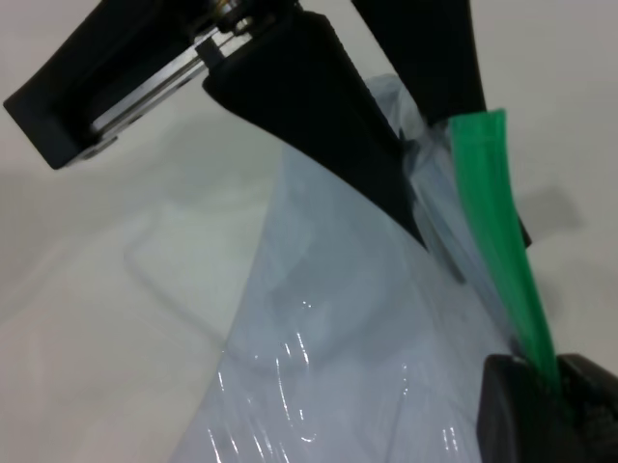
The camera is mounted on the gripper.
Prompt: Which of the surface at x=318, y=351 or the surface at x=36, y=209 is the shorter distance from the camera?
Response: surface at x=318, y=351

